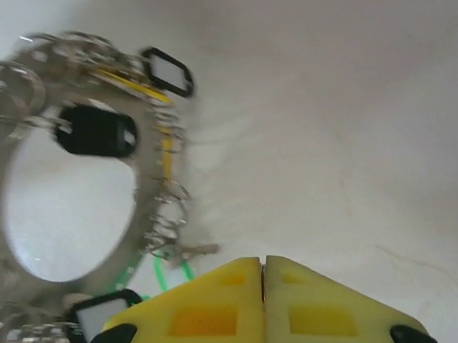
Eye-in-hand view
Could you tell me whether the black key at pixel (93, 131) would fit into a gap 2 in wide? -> yes
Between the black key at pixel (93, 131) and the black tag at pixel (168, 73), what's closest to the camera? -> the black key
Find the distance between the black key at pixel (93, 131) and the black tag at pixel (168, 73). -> 2.5 in
